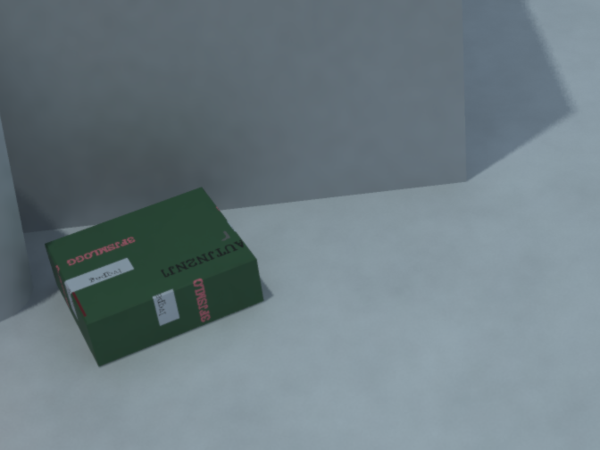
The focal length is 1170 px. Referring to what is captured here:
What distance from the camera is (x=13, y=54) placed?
1.824 feet

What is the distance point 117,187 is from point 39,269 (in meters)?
0.057

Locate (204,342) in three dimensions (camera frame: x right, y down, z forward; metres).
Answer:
(-0.044, 0.054, 0.537)

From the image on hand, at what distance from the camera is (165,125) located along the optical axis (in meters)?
0.584

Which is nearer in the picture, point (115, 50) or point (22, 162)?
point (115, 50)

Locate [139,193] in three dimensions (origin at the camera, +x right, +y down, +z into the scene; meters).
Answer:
(-0.084, -0.017, 0.608)

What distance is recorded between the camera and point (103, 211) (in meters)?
0.614

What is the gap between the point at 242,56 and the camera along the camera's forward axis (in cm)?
56.3

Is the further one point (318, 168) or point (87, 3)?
point (318, 168)

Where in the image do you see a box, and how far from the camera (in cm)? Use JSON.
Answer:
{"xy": [154, 274], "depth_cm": 53.7}

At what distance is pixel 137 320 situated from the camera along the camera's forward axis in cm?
52.7

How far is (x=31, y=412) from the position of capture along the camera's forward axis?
513 mm

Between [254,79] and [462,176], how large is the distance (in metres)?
0.125

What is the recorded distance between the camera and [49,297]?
575mm

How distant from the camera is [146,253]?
550 mm

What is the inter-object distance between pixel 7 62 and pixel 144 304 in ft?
0.452

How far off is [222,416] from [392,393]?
0.241 feet
